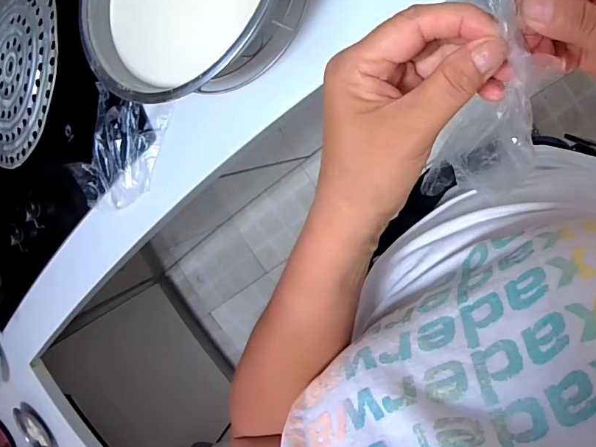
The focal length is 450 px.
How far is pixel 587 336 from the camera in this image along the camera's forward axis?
145 millimetres

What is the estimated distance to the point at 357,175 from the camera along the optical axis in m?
0.189

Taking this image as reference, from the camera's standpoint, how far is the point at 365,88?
17.5 centimetres

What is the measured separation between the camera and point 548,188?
266 millimetres

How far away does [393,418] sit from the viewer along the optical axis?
0.184 metres

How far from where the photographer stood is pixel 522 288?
18.2 centimetres

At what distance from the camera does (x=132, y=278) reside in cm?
133.9
